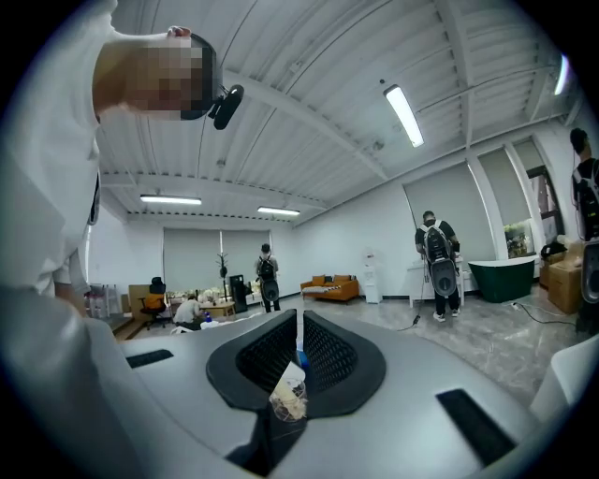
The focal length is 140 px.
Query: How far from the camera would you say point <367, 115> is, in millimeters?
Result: 1407
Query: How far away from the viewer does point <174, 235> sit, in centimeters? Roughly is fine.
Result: 326
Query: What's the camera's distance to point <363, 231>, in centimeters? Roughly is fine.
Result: 341
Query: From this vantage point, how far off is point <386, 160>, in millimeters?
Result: 2360
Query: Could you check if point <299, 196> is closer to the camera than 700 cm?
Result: Yes.
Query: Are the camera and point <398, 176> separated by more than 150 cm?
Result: Yes.
